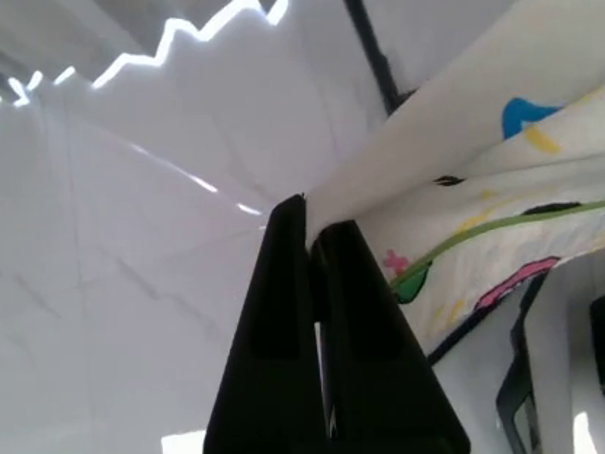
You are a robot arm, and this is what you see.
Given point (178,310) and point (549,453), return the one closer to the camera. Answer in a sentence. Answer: Out of point (178,310) and point (549,453), closest to the camera is point (549,453).
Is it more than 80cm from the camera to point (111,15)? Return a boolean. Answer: True
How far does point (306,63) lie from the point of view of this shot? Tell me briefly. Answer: The distance between the lens and point (306,63) is 110.5cm.
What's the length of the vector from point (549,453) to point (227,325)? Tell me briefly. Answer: Point (549,453) and point (227,325) are 65.1cm apart.
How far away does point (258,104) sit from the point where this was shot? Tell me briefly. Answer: The distance from the camera to point (258,104) is 112.3cm.
